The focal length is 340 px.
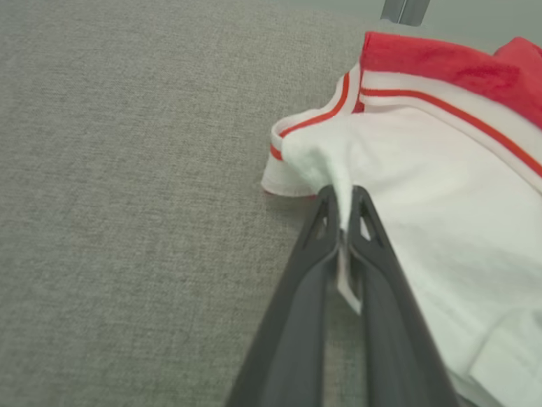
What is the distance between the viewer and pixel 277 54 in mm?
211

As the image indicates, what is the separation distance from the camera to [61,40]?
0.688ft

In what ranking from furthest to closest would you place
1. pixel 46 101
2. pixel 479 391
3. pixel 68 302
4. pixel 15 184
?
pixel 46 101 > pixel 15 184 > pixel 68 302 > pixel 479 391

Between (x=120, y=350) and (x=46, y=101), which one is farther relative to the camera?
(x=46, y=101)

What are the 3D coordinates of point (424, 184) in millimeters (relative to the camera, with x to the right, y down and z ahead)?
(58, -7, 124)

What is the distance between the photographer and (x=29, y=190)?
14.5 cm

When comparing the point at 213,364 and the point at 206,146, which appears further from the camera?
the point at 206,146

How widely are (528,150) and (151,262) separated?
14.9 centimetres

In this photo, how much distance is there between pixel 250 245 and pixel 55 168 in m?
0.086

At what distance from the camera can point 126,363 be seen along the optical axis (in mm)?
112

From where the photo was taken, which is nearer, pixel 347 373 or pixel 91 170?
pixel 347 373

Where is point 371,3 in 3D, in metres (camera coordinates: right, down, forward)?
(0.162, -0.332, 0.525)

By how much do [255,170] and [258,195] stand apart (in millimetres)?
14

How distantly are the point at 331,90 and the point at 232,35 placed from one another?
0.081 m

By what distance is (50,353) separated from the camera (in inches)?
4.46

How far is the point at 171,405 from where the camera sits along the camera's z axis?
106 millimetres

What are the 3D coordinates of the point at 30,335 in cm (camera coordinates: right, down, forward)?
(-7.2, 3.9, 11.6)

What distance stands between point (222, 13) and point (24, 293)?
0.677 ft

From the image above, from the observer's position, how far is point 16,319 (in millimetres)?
119

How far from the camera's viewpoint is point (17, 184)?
5.79 inches

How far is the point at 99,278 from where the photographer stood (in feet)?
0.413

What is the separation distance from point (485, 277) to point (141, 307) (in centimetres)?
11.4

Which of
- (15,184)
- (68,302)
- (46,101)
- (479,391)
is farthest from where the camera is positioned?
(46,101)
